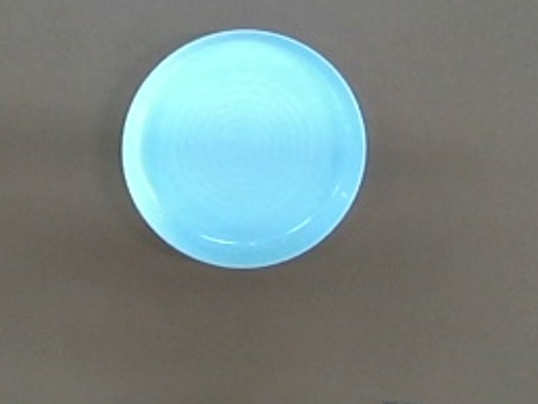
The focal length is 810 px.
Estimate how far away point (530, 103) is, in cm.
62.3
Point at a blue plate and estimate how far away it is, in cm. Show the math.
Location: (245, 138)
Endpoints: (159, 234), (329, 64)
Apparent size = √((329 - 159)² + (234 - 64)²) = 240 px
Actual size ≈ 18.2 cm
Depth = focal length × actual size / apparent size = 810 × 18.2 / 240 = 61.4 cm
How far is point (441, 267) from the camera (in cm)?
64.6
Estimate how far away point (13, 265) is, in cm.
64.2
